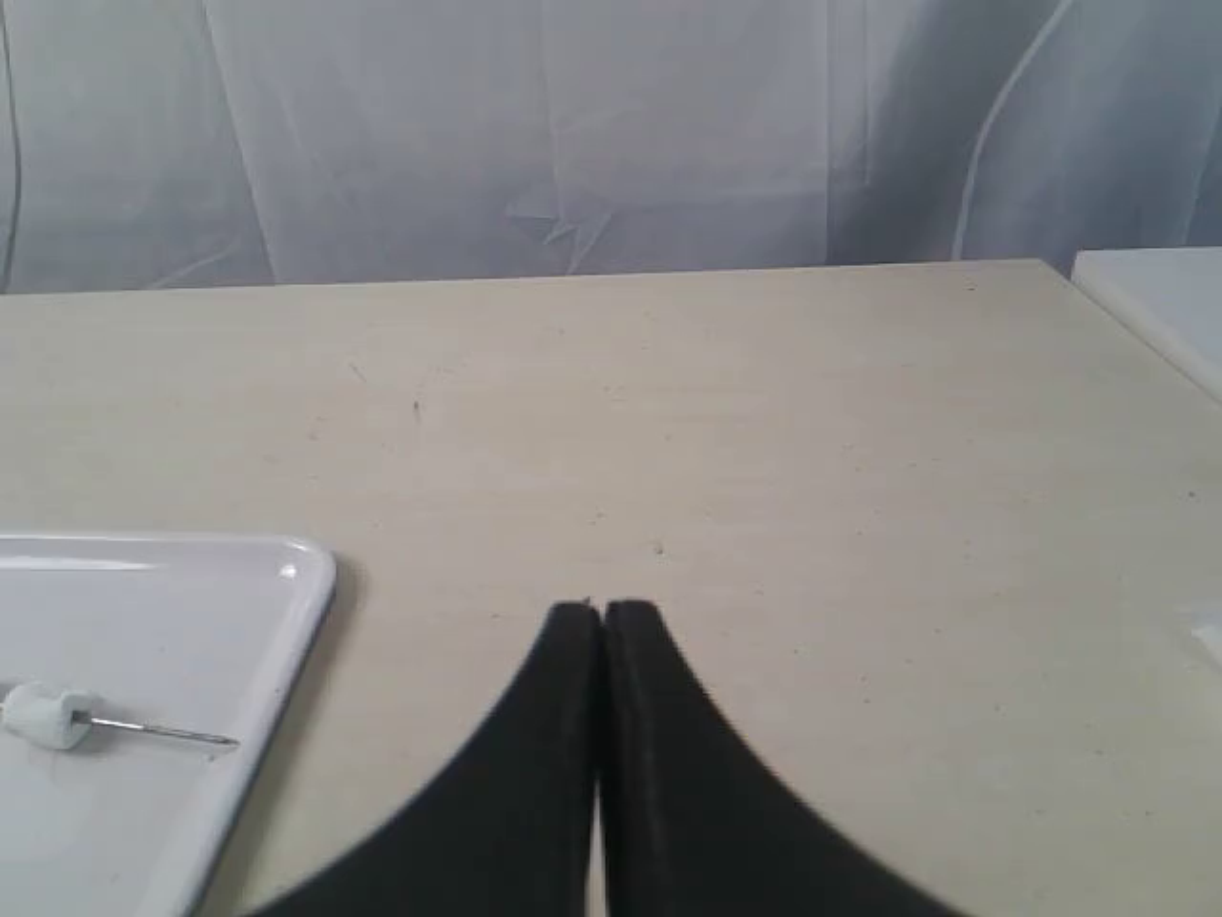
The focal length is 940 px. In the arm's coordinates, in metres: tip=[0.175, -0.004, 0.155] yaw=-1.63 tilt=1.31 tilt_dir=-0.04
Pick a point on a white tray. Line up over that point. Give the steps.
White tray: pixel (312, 579)
Going straight down, the gripper lands: below the image
Gap right in the image ~ -0.128 m
Gap up in the image ~ 0.207 m
Image right, in the arm's axes = (cos(yaw), sin(yaw)) = (cos(-1.63), sin(-1.63)) = (-0.059, -0.998)
Image up, in the arm's axes = (-sin(yaw), cos(yaw)) = (0.998, -0.059)
Move = gap right * image right + gap up * image up = -0.128 * (-0.059, -0.998) + 0.207 * (0.998, -0.059) = (0.214, 0.116) m
New position = tip + move = (0.175, -0.004) + (0.214, 0.116) = (0.389, 0.112) m
Distance to move = sqrt(0.214**2 + 0.116**2) = 0.243 m
Lined up to begin with (within 0.02 m)? 0.243 >= 0.02, so no
